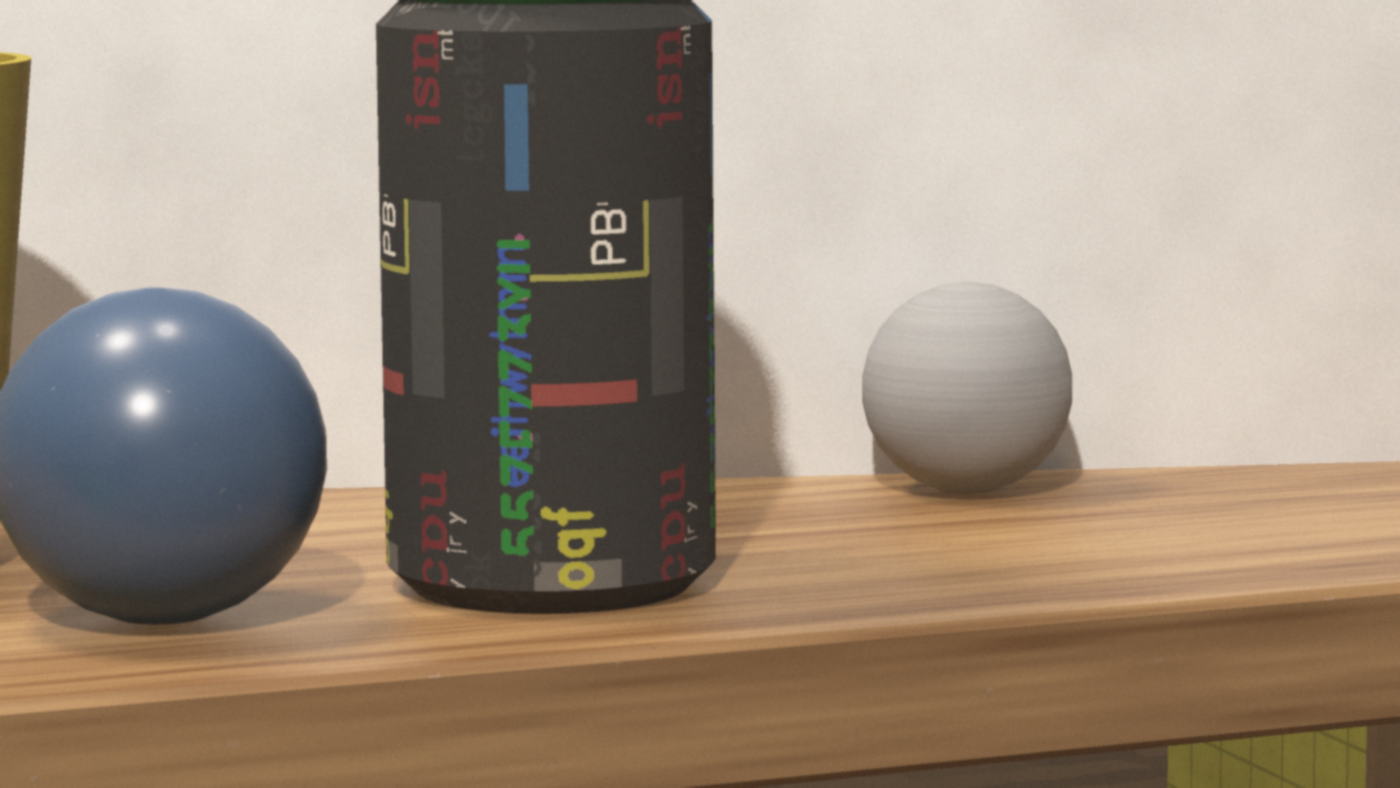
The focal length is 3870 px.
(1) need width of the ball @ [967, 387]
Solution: about 4.8 centimetres
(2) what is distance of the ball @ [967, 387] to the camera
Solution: about 88.1 centimetres
